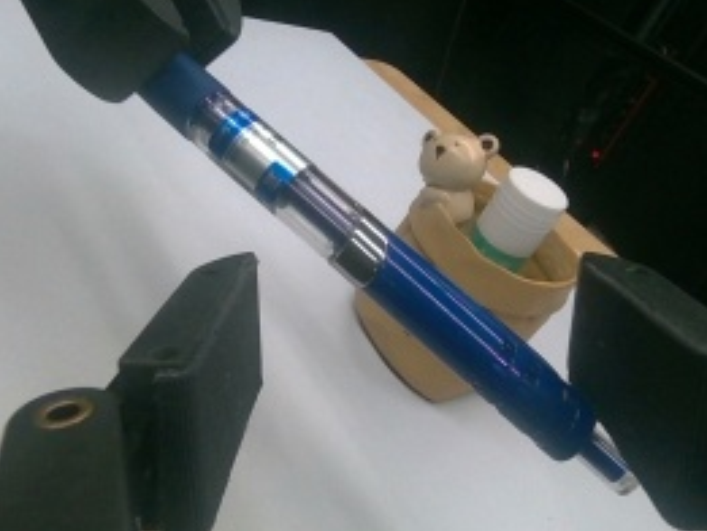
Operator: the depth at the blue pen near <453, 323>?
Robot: It's roughly 3.5 inches from the lens.
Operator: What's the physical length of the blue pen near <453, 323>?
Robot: 4.2 inches, roughly.
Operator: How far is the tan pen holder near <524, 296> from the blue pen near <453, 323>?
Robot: Approximately 5.8 inches.
